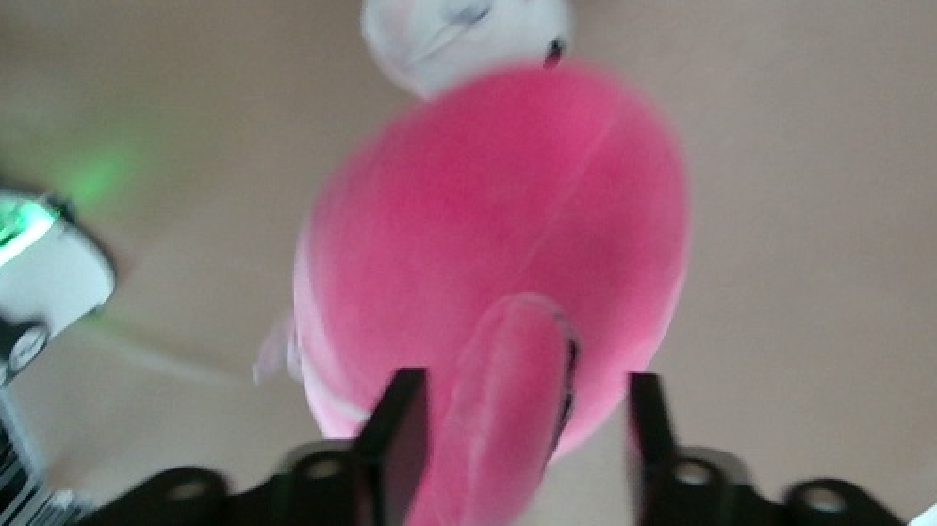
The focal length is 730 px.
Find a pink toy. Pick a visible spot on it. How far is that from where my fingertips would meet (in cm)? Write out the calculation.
Where the fingertips would meet: pixel (525, 442), depth ≈ 16.4 cm
Pink toy: pixel (496, 244), depth ≈ 20.2 cm
Ahead = object depth - fingertip depth = 20.2 - 16.4 = 3.8 cm
Right of the fingertips ≈ -1.0 cm
Down from the fingertips ≈ -4.1 cm
Straight-line distance = √(ahead² + right² + down²) = √(3.8² + (-1.0)² + (-4.1)²) = 5.7 cm
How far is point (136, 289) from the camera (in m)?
0.856
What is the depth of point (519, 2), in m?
0.421
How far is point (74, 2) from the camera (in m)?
0.624
